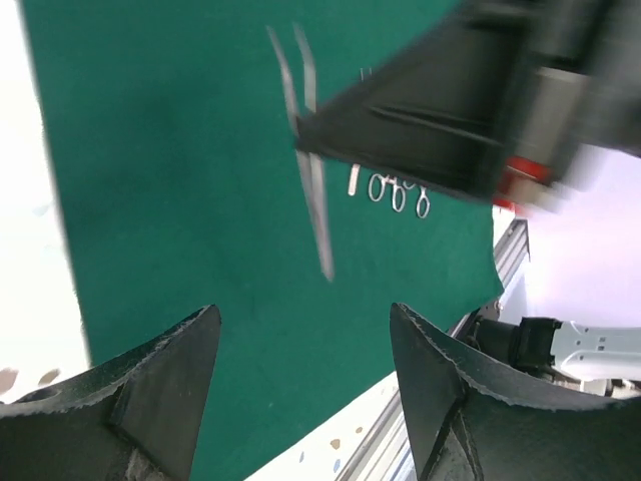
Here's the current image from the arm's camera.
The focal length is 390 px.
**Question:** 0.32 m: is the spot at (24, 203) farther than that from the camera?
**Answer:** No.

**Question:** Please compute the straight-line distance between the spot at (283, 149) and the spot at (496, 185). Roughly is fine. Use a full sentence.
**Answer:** The distance from the spot at (283, 149) to the spot at (496, 185) is 0.20 m.

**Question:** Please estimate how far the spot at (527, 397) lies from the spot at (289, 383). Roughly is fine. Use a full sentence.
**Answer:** Measured in 3D, the distance from the spot at (527, 397) to the spot at (289, 383) is 0.30 m.

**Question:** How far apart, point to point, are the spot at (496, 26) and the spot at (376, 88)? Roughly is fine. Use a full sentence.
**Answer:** The direct distance between the spot at (496, 26) and the spot at (376, 88) works out to 0.04 m.

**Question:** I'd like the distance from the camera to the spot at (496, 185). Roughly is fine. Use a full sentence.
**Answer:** The spot at (496, 185) has a depth from the camera of 0.14 m.

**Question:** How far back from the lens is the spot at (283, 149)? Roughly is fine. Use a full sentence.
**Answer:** Looking through the camera, the spot at (283, 149) is about 0.31 m away.

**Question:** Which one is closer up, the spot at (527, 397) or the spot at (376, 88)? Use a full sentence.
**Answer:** Between the spot at (527, 397) and the spot at (376, 88), the one more in the foreground is the spot at (527, 397).

